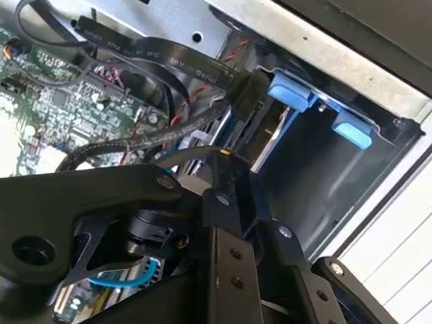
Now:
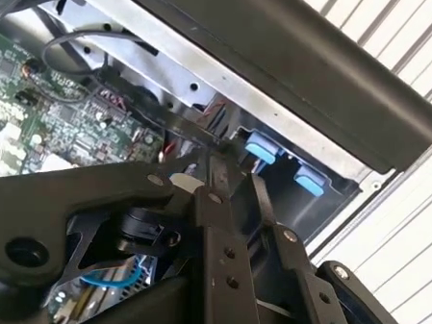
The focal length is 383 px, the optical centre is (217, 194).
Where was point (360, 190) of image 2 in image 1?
[422, 133]
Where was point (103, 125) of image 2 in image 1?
[100, 107]
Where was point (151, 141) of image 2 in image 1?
[156, 121]
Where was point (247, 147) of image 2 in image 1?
[271, 92]
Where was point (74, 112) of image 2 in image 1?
[68, 96]
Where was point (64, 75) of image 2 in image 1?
[52, 53]
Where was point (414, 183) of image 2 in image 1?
out of view
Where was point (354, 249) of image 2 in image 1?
[395, 225]
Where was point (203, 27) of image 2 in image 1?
out of view
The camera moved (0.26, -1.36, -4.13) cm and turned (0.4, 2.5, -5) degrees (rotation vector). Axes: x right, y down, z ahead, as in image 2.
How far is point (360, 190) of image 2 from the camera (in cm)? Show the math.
Match in image 1: (422, 133)
Lens distortion: small
Without the rotation = (422, 133) rotated by (-0.4, -2.5, 5) degrees = (405, 154)
Disparity in x = 405 - 360 = 45 px
Pixels from centre = 405 - 217 = 188 px
Depth = (focal length * move right - pixels from centre * move ahead) / disparity = (383 * 0.26 - 188 * (-4.13)) / 45 = (99.58 - (-776.44)) / 45 = 876.02 / 45 = 19.5 cm
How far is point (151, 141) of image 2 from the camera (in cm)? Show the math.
Match in image 1: (156, 121)
Lens distortion: small
Without the rotation = (156, 121) rotated by (-0.4, -2.5, 5) degrees = (145, 117)
Disparity in y = 117 - 141 = -24 px
Pixels from centre = 117 - 194 = -77 px
Depth = (focal length * move down - pixels from centre * move ahead) / disparity = (383 * (-1.36) - (-77) * (-4.13)) / (-24) = (-520.88 - 318.01) / (-24) = -838.89 / (-24) = 35.0 cm
